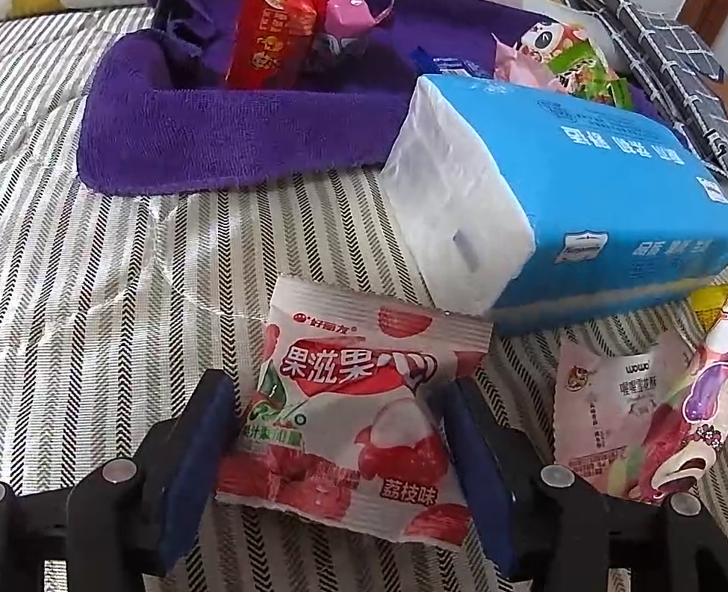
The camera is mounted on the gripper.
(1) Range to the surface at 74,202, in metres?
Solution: Around 0.151 m.
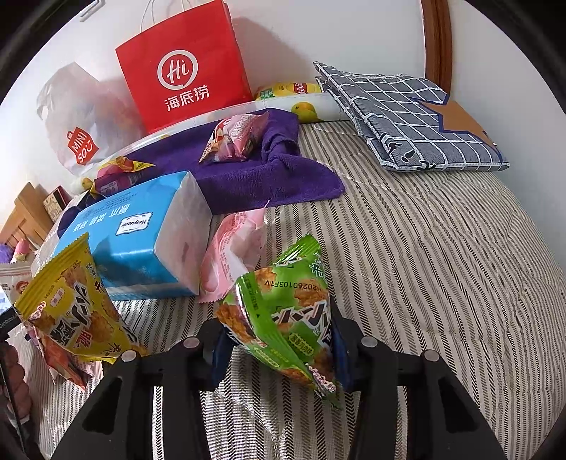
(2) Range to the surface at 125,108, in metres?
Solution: Around 0.328 m.
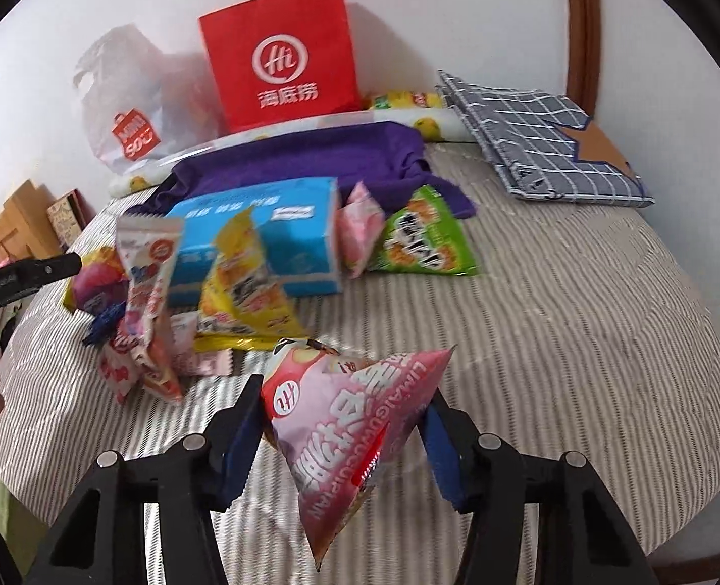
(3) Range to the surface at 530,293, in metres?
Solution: Around 0.213 m.
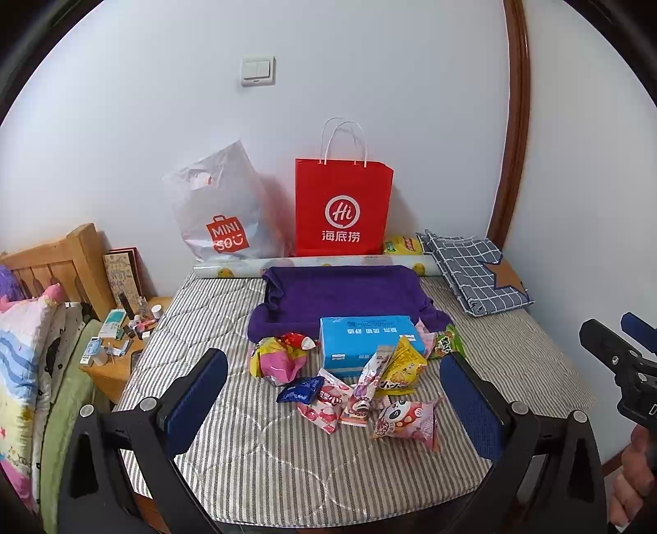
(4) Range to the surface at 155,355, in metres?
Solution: Around 0.359 m.
